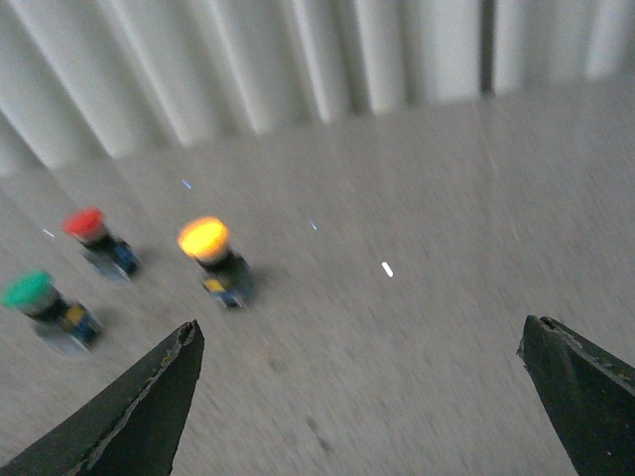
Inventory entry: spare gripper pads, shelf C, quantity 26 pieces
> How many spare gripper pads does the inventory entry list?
26 pieces
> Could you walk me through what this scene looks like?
A few small dark containers with brightly colored tops stand on a plain gray surface, with pale, curtain-like folds behind them. Two dark gripper fingers reach in from the lower corners. The picture is rather blurry, and most of the surface is empty.
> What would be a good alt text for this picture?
Small containers with colorful lids on a gray surface, seen between two dark gripper fingers.
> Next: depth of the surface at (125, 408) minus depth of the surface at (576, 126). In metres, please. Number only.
-0.355
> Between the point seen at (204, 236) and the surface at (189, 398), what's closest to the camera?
surface at (189, 398)
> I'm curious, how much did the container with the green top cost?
The photo can't tell me that.
